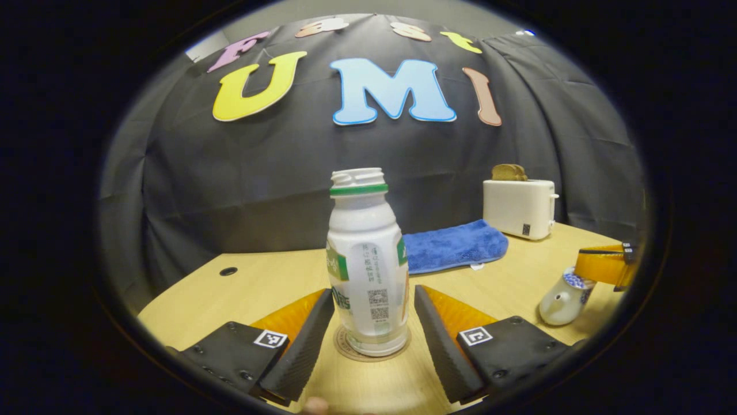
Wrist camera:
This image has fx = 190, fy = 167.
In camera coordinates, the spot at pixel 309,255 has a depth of 47.5cm.
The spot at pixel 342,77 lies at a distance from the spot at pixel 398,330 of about 65.3cm.
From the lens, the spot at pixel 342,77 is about 41.2cm away.
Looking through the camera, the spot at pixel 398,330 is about 12.9cm away.
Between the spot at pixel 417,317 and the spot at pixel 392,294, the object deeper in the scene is the spot at pixel 417,317.
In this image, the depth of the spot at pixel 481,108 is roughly 47.0cm.
